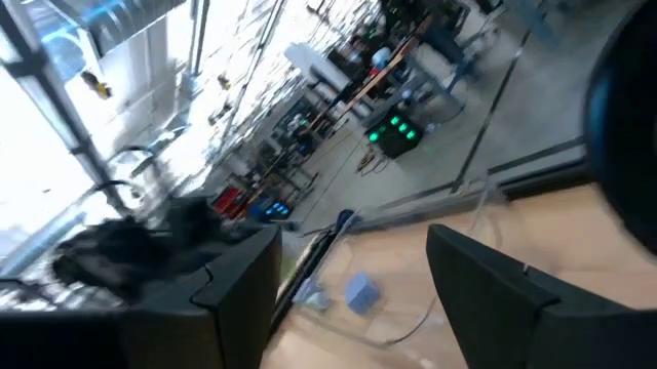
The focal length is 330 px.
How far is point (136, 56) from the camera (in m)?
3.36
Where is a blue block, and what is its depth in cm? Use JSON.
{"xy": [361, 292], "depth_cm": 50.4}
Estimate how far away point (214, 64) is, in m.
4.29
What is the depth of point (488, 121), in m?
2.63
